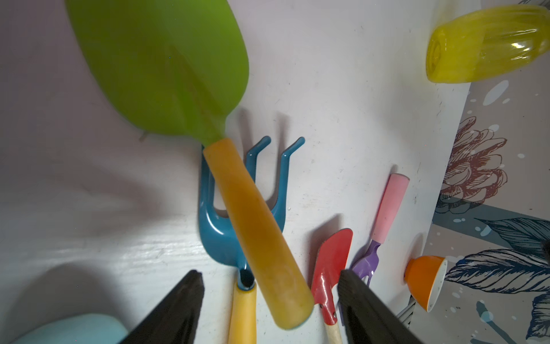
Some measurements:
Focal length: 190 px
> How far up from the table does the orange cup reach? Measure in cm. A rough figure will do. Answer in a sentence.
Its top is 6 cm up.
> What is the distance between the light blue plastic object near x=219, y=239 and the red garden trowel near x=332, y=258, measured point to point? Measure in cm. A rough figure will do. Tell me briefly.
Around 15 cm.
